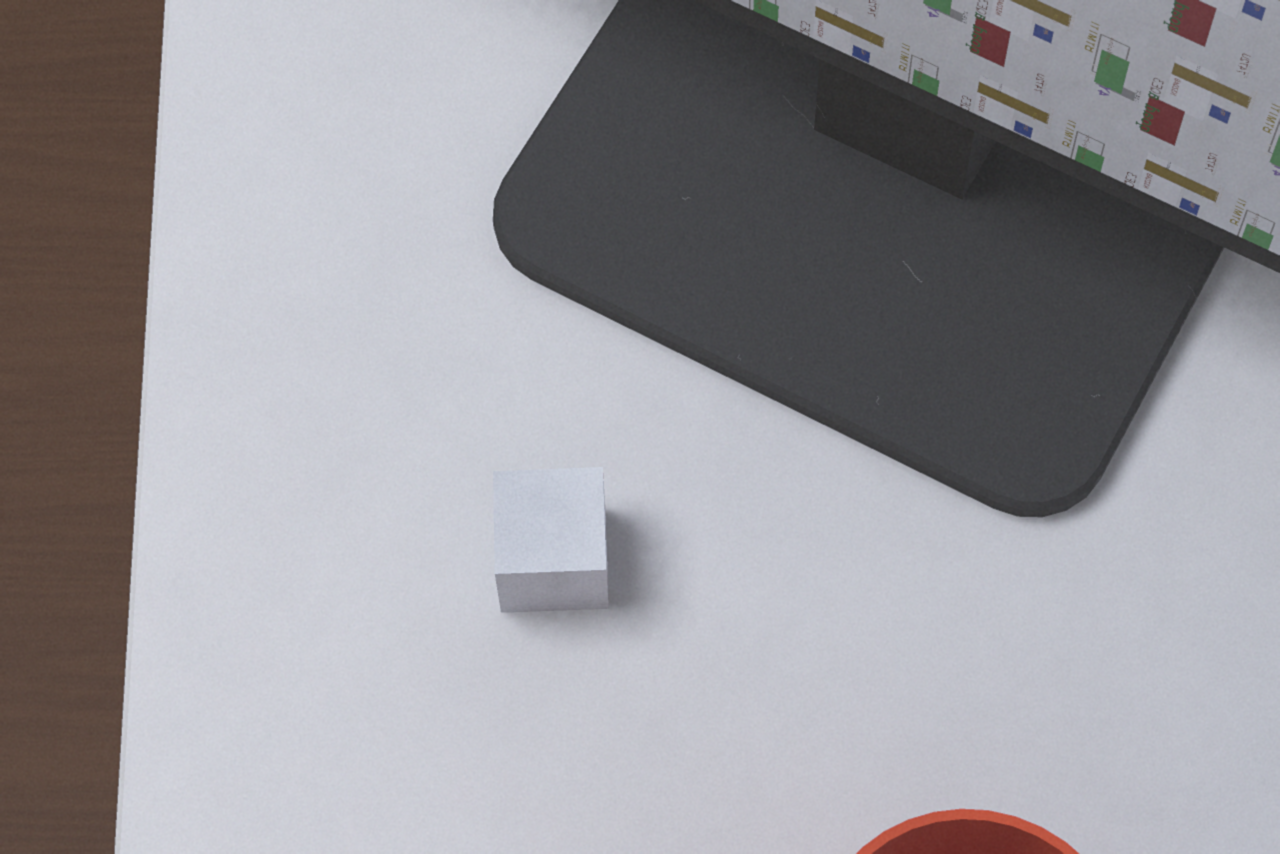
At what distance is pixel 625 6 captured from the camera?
1.016 meters

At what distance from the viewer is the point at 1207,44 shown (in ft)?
2.684

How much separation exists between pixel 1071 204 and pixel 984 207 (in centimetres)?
2.9

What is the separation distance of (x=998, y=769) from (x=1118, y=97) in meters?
0.209

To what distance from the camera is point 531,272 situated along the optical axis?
978 millimetres

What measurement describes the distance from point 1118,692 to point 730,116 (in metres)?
0.232

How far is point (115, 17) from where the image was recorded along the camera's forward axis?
203.9cm

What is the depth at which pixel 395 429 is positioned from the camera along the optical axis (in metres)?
0.964

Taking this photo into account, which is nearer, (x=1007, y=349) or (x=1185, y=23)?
(x=1185, y=23)

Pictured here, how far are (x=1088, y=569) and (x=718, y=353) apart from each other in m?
0.136

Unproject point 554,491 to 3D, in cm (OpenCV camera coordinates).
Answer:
(-2.6, 2.0, 91.8)

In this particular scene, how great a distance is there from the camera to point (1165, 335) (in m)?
0.963

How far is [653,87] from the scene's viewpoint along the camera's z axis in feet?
3.291

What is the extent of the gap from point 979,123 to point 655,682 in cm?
19.9

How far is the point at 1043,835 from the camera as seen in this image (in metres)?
0.828

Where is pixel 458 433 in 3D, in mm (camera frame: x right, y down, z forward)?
(-59, 2, 964)

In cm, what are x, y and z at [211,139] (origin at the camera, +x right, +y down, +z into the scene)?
(-14.5, -9.7, 100.9)

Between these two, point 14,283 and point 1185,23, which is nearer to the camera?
point 1185,23

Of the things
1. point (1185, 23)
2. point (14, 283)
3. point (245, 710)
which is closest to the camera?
point (1185, 23)

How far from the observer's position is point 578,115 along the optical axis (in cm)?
99.9

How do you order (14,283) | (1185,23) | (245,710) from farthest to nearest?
(14,283)
(245,710)
(1185,23)

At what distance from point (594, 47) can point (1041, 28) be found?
20.4cm

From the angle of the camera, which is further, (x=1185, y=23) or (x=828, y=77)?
(x=828, y=77)
